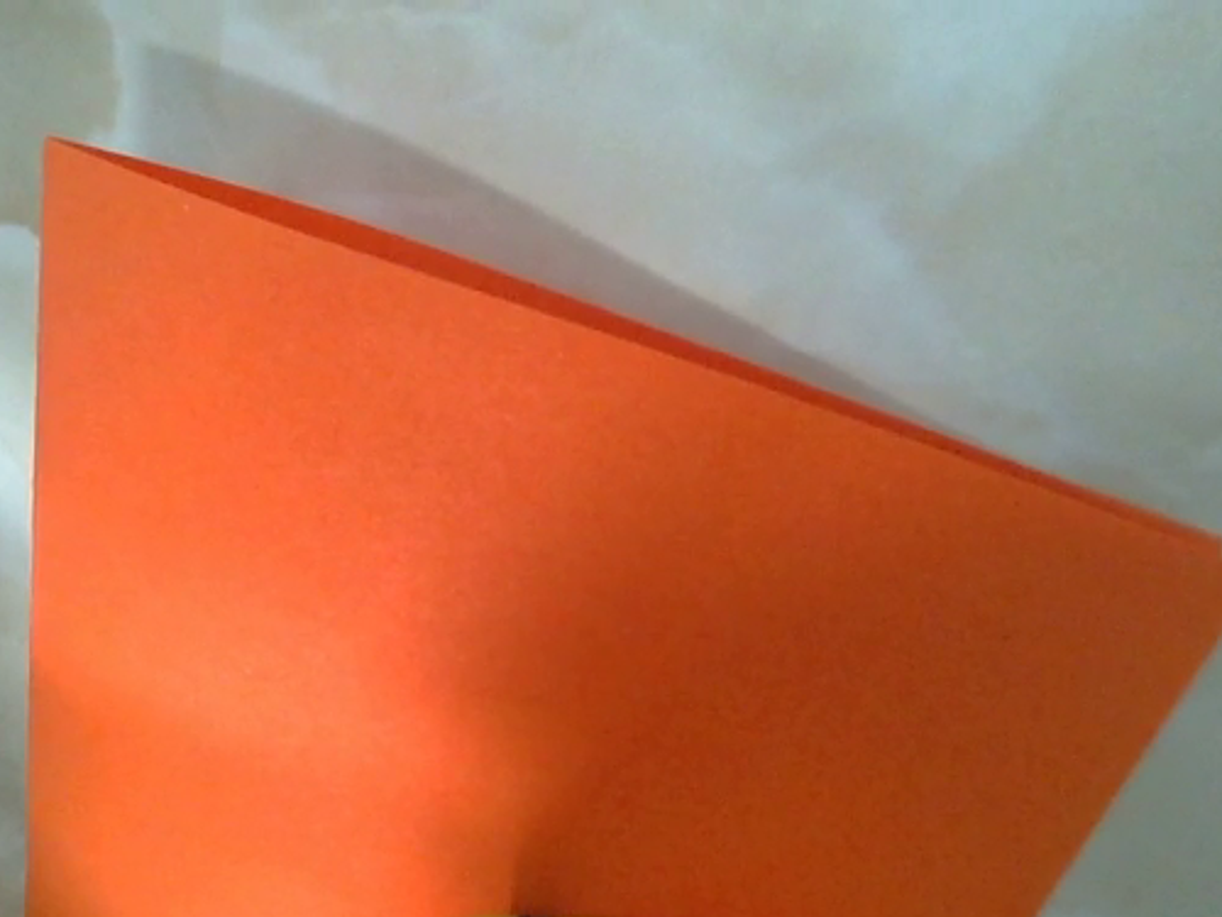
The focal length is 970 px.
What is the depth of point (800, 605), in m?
0.072
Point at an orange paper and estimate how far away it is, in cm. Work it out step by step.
Pixel: (460, 597)
Edge pixels: (35, 609), (1220, 633)
Apparent span = √((1220 − 35)² + (633 − 609)²) = 1185 px
Physical span ≈ 10.8 cm
Distance = focal length × physical span ÷ apparent span = 970 × 10.8 ÷ 1185 = 8.8 cm
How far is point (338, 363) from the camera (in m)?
0.082
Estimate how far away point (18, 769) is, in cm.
12.3
